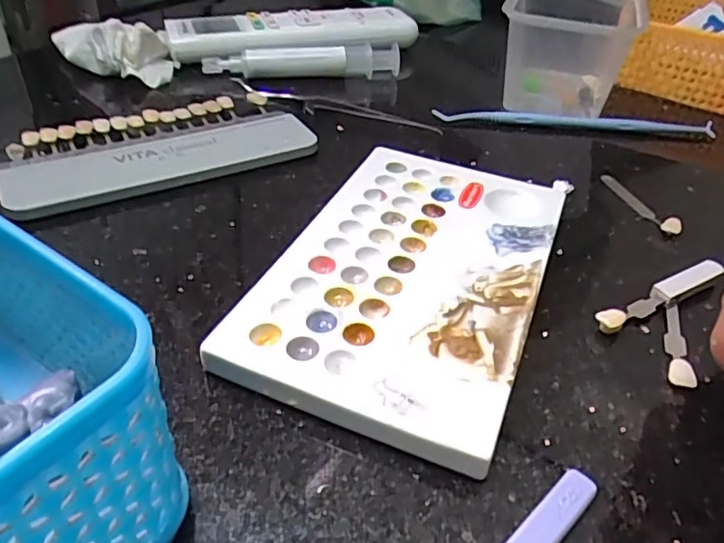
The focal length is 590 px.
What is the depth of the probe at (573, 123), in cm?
34.6
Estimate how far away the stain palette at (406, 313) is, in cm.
22.9
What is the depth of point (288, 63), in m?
0.382
